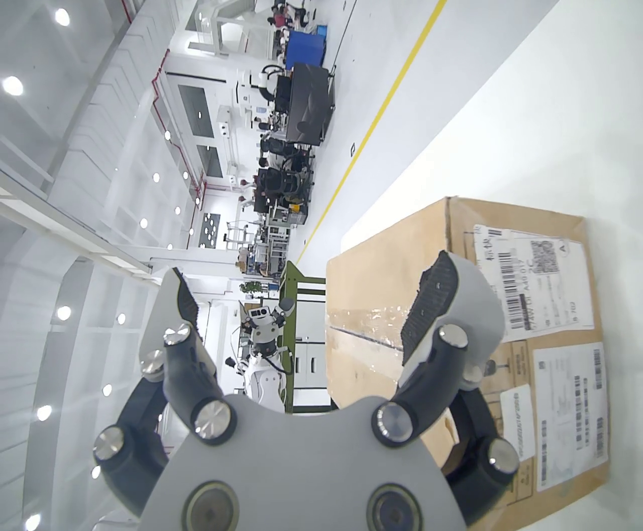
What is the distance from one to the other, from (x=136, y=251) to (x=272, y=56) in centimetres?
508.3

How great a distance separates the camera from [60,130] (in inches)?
130.61

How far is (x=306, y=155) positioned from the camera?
15.275 ft

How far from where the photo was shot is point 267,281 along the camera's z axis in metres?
5.74

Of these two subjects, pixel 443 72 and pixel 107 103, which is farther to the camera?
pixel 107 103

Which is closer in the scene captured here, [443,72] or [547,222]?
[547,222]

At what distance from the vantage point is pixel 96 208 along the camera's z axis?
395.7cm

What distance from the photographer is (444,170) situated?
38.6 centimetres

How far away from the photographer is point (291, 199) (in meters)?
4.66

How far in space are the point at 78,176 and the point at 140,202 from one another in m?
1.62

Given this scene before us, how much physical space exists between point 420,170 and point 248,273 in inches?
226.42

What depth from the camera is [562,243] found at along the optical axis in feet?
0.60

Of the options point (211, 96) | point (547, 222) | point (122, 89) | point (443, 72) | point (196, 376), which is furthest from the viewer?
point (211, 96)

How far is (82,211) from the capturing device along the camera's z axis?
3.69 meters

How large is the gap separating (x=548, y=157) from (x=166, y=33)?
7074mm

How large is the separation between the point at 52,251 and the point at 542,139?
18.101 ft

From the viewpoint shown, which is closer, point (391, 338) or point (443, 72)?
point (391, 338)

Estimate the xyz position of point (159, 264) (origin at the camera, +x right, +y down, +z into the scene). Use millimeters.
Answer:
(-3679, 213, 5640)

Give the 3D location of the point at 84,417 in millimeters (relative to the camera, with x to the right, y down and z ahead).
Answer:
(-3879, 2747, 3679)

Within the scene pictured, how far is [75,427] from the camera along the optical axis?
3.48 m

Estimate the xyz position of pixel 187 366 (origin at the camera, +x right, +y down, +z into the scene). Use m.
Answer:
(-0.037, 0.033, 0.069)

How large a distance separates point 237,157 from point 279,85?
124.81 inches

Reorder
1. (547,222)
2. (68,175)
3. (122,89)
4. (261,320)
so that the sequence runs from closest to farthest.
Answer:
(547,222) → (261,320) → (68,175) → (122,89)
